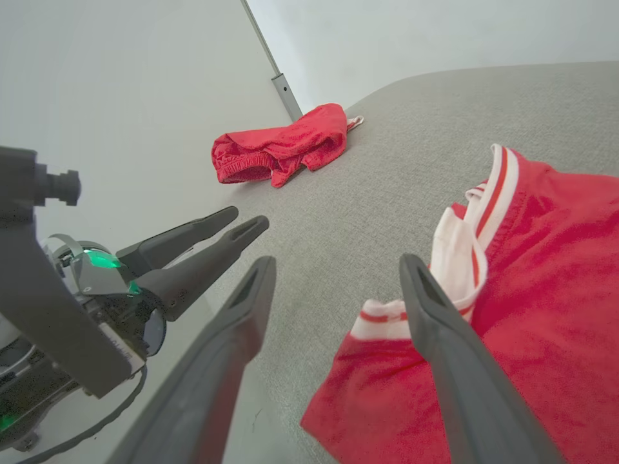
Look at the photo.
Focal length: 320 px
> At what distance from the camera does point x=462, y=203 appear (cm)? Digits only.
22.3
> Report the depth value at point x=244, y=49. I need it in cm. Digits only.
99.3
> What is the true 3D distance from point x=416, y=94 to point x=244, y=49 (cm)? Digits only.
72.8
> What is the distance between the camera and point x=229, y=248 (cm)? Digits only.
20.7
